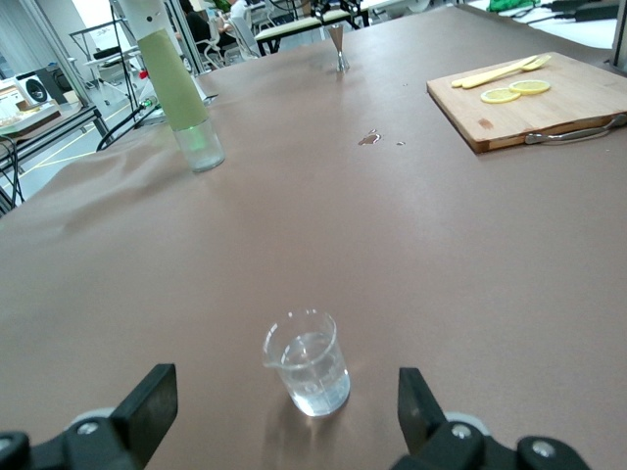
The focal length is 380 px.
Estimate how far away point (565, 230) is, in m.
0.34
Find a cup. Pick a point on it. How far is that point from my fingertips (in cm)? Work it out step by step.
Where the fingertips would meet: at (291, 374), depth ≈ 16.4 cm
Cup: at (301, 347), depth ≈ 27.2 cm
Ahead = object depth - fingertip depth = 27.2 - 16.4 = 10.8 cm
Right of the fingertips ≈ 0.0 cm
Down from the fingertips ≈ 2.0 cm
Straight-line distance = √(ahead² + right² + down²) = √(10.8² + 0.0² + 2.0²) = 11.0 cm
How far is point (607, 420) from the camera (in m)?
0.21
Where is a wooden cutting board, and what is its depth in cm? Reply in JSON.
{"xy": [586, 95], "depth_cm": 52.4}
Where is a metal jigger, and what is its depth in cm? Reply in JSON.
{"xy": [336, 31], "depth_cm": 109.1}
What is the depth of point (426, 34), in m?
1.21
